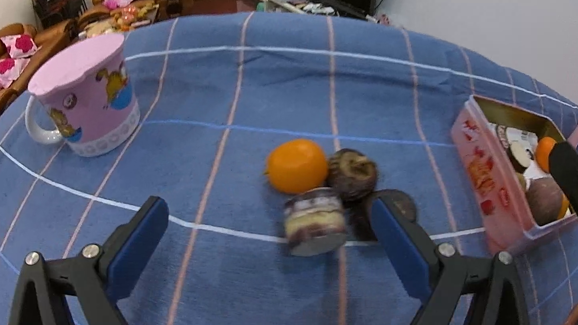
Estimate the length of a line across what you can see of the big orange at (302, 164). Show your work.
Real size ≈ 3.9 cm
Edges: (268, 177), (325, 156)
Size in the image = √((325 − 268)² + (177 − 156)²) = 61 px
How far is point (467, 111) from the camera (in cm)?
17.4
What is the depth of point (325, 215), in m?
0.116
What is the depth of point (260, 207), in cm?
15.0
